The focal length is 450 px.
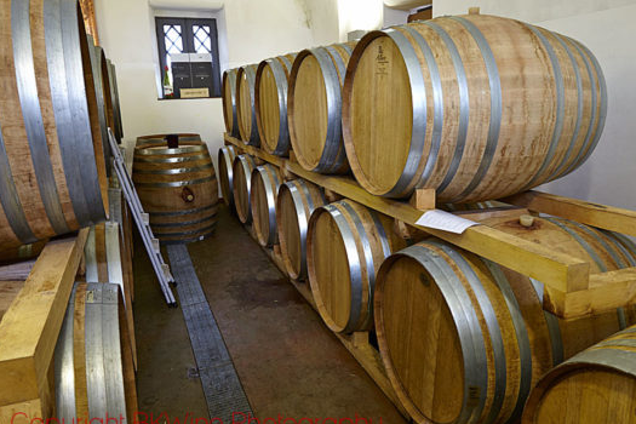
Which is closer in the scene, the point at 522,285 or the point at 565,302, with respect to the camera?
the point at 565,302

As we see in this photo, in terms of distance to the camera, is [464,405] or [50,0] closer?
[50,0]

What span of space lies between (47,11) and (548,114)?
1.73 metres

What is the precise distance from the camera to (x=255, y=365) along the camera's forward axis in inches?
113

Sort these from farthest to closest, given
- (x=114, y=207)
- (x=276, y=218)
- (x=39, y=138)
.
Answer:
1. (x=276, y=218)
2. (x=114, y=207)
3. (x=39, y=138)

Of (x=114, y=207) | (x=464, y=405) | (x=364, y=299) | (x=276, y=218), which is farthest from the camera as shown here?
(x=276, y=218)

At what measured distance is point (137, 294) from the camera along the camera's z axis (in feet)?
13.1

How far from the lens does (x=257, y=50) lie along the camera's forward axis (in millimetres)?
7225

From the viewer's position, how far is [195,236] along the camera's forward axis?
528 cm

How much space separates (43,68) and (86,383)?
2.82 ft

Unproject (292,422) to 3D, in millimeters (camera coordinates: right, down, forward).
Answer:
(-131, 1097, 2353)

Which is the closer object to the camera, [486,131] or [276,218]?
[486,131]

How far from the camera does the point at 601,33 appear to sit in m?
2.63

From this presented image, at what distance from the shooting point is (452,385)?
5.76 ft

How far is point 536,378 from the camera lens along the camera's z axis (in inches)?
62.9

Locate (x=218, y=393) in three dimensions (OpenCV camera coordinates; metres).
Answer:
(-0.57, 1.04, 2.61)

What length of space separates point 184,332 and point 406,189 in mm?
2177

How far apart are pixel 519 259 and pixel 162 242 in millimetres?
4504

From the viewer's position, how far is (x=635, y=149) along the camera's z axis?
8.24 feet

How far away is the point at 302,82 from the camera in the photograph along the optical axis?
306 cm

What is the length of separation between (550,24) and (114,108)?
4.00m

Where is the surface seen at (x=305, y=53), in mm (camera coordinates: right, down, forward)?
(-76, -1014, 2897)

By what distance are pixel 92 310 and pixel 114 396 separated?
0.26 metres
